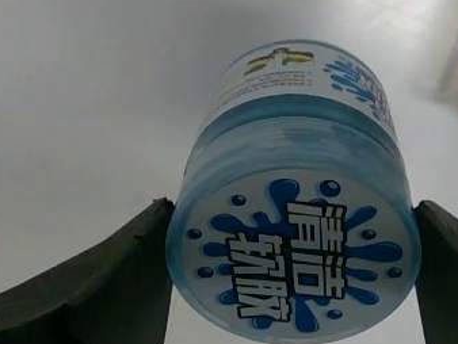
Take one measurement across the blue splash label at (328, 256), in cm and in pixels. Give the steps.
Physical size ≈ 5.9 cm
Opposite edges: (168, 256), (418, 256)
Size in pixels = 418 - 168 = 250 px
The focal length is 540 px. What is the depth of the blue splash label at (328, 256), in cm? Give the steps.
Depth = focal length · physical size / size in pixels = 540 · 5.9 / 250 = 12.7 cm
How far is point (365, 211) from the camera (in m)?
0.12
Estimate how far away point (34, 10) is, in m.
0.29
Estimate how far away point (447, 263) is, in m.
0.11
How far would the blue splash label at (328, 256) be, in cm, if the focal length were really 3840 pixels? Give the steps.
Depth = focal length · physical size / size in pixels = 3840 · 5.9 / 250 = 90.6 cm
